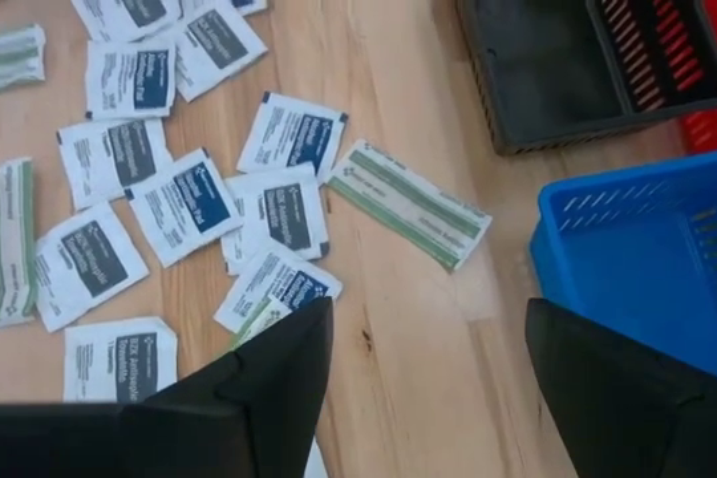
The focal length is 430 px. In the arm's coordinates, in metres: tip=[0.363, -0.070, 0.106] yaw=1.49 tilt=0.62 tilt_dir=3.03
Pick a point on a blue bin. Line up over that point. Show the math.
Blue bin: pixel (673, 239)
Going straight down, the gripper lands at: (405, 334)
Offset right in the picture ≈ 0.147 m
Offset up in the picture ≈ 0.050 m
Picture right, in the arm's axes = (cos(yaw), sin(yaw)) = (cos(1.49), sin(1.49)) = (0.081, 0.997)
Picture up, in the arm's axes = (-sin(yaw), cos(yaw)) = (-0.997, 0.081)
Move = offset right × picture right + offset up × picture up = 0.147 × (0.081, 0.997) + 0.050 × (-0.997, 0.081) = (-0.038, 0.151) m
Goal = tip + move = (0.363, -0.070) + (-0.038, 0.151) = (0.325, 0.081) m
Distance to move = √((-0.038)² + 0.151²) = 0.156 m
Already lined up (within 0.02 m)? 0.156 ≥ 0.02, so no
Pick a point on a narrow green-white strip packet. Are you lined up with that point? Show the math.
Narrow green-white strip packet: pixel (0, 193)
Going straight down, the gripper lands at: (405, 334)
Offset right in the picture ≈ -0.219 m
Offset up in the picture ≈ 0.074 m
Picture right, in the arm's axes = (cos(yaw), sin(yaw)) = (cos(1.49), sin(1.49)) = (0.081, 0.997)
Picture up, in the arm's axes = (-sin(yaw), cos(yaw)) = (-0.997, 0.081)
Move = offset right × picture right + offset up × picture up = -0.219 × (0.081, 0.997) + 0.074 × (-0.997, 0.081) = (-0.092, -0.212) m
Goal = tip + move = (0.363, -0.070) + (-0.092, -0.212) = (0.271, -0.282) m
Distance to move = √((-0.092)² + (-0.212)²) = 0.231 m
Lined up (within 0.02 m)? 0.231 ≥ 0.02, so no
